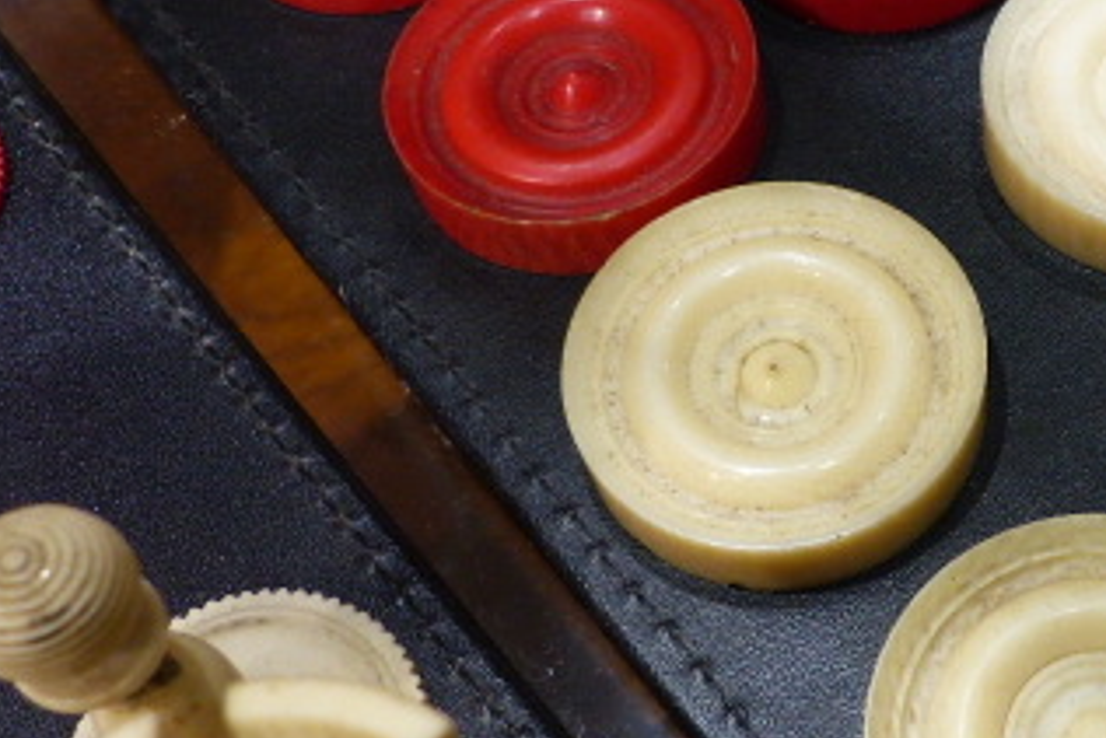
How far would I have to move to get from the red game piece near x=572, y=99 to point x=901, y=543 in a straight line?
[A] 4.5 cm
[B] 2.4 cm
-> [A]
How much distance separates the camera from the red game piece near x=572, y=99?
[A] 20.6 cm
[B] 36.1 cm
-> [A]
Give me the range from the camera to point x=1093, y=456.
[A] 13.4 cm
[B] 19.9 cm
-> [B]
